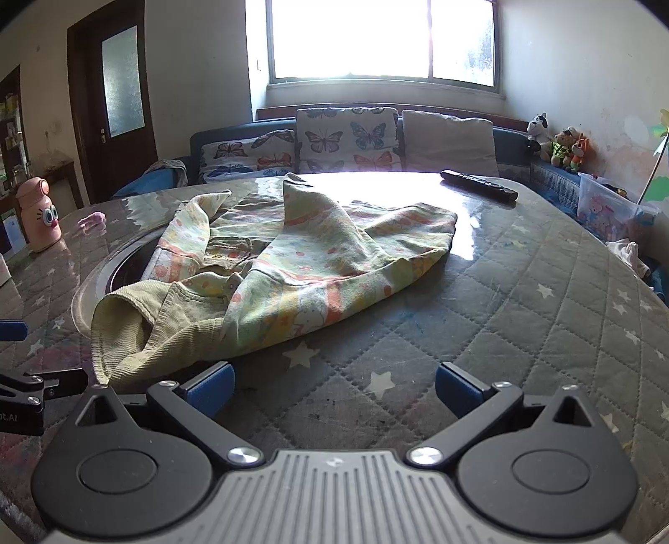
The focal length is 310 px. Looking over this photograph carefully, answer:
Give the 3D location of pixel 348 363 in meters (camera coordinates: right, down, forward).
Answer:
(0.010, 0.050, 0.208)

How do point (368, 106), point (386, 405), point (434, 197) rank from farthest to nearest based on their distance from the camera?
point (368, 106) > point (434, 197) > point (386, 405)

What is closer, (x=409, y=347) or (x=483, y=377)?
(x=483, y=377)

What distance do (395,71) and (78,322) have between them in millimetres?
2909

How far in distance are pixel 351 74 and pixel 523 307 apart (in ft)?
9.117

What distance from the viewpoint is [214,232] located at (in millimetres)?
406

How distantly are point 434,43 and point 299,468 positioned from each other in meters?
3.140

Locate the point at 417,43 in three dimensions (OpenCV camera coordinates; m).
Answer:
(0.741, -2.196, 2.059)

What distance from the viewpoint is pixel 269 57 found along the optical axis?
2.114 meters

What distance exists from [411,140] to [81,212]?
1716 mm

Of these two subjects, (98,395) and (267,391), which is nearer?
(98,395)

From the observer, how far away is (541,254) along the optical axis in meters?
0.328

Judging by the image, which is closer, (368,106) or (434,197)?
(434,197)

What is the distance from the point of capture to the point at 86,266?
1.150 feet

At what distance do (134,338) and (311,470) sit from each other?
0.174m

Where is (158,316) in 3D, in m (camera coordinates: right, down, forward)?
(-0.126, 0.019, 0.198)

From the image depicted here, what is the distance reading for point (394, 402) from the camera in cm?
17.9

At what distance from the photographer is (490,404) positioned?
7.5 centimetres

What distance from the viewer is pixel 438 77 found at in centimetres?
222.0

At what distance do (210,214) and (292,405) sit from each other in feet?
1.153

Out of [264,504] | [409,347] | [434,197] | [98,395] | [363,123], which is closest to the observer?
[264,504]

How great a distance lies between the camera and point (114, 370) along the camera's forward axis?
0.131 meters

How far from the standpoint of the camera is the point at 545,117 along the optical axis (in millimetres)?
1608
